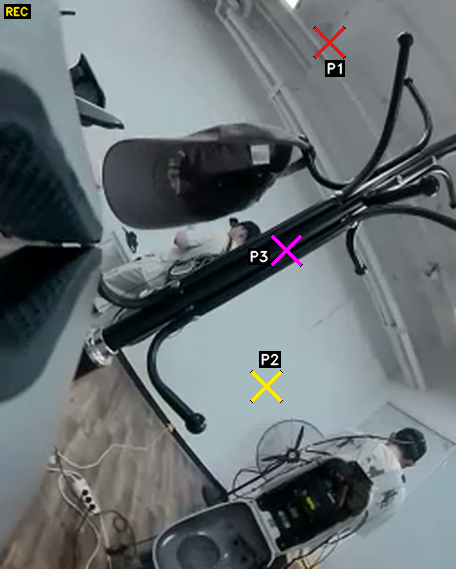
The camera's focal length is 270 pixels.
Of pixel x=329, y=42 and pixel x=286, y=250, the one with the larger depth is pixel x=329, y=42.
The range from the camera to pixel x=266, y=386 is 304 cm.
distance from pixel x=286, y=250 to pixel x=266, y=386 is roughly 299 cm
